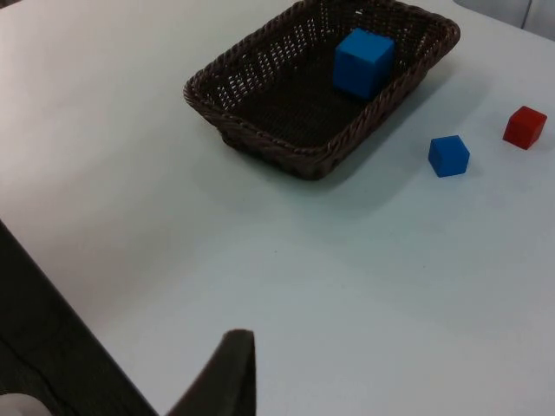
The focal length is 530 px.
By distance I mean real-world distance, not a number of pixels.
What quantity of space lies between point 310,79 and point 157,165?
0.729 ft

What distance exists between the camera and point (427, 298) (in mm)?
455

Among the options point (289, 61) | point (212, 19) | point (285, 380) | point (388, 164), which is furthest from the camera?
point (212, 19)

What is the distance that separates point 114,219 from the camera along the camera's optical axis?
533 mm

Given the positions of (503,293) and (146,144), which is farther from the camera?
(146,144)

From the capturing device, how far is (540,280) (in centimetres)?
46.3

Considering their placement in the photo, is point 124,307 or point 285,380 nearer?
point 285,380

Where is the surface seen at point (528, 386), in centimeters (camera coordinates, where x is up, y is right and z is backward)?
(-12.3, 18.9, -40.0)

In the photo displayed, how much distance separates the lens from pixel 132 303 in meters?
0.466

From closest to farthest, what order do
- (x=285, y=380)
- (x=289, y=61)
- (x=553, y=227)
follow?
(x=285, y=380) → (x=553, y=227) → (x=289, y=61)

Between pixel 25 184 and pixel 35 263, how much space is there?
0.382 ft

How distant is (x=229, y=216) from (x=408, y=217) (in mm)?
176

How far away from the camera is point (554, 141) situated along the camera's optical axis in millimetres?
580

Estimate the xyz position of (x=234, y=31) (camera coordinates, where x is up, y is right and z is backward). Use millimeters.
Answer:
(275, -60, -763)

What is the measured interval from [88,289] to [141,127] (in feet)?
0.752

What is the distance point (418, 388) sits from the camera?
0.403 metres

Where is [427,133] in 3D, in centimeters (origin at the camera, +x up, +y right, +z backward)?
(10.2, 17.0, -59.9)

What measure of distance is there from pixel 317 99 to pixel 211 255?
251 mm

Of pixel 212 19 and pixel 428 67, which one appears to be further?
pixel 212 19

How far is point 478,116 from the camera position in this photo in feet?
2.011

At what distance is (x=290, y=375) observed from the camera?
1.359 ft

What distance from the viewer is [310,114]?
24.23 inches

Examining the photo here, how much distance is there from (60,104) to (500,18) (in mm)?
623
